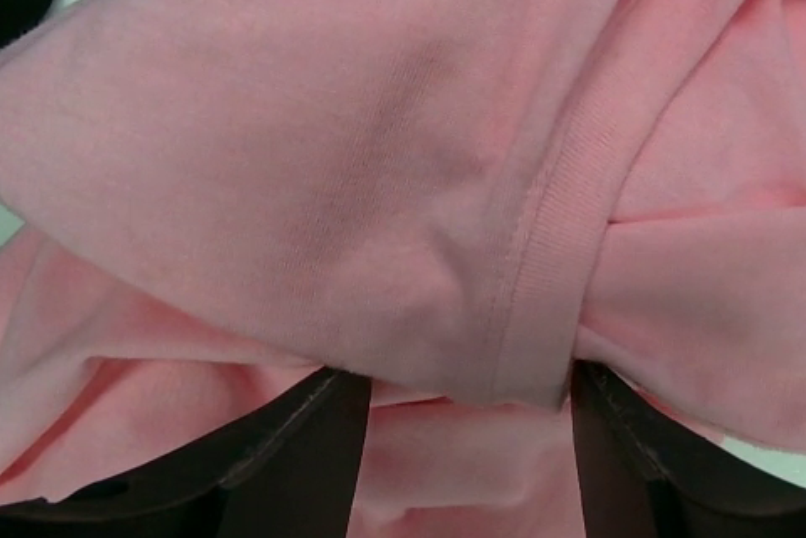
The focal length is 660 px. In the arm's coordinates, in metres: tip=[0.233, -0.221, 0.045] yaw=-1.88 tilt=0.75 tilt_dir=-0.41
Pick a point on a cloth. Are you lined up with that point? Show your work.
Cloth: pixel (447, 142)
Spot straight below the gripper: (466, 370)
Offset right in the image ≈ -0.005 m
Offset up in the image ≈ 0.048 m
Image right, in the arm's axes = (cos(yaw), sin(yaw)) = (cos(-1.88), sin(-1.88)) = (-0.304, -0.953)
Image up, in the arm's axes = (-sin(yaw), cos(yaw)) = (0.953, -0.304)
Move = offset right * image right + offset up * image up = -0.005 * (-0.304, -0.953) + 0.048 * (0.953, -0.304) = (0.047, -0.010) m
Goal = tip + move = (0.233, -0.221) + (0.047, -0.010) = (0.280, -0.231) m
Distance to move = sqrt(0.047^2 + (-0.010)^2) = 0.048 m
Lined up (within 0.02 m)? 0.048 >= 0.02, so no
